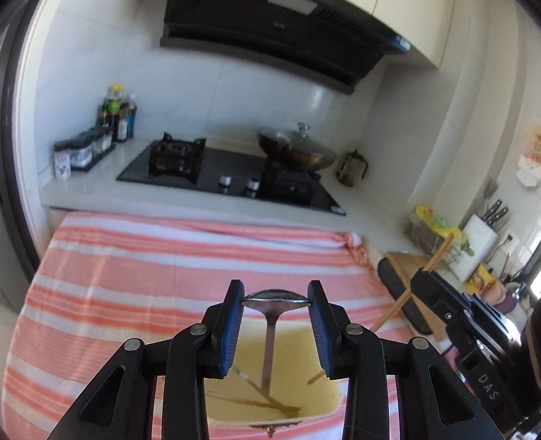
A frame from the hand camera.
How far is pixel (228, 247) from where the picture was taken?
0.519m

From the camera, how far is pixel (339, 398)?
0.183m

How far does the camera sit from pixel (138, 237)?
0.451m

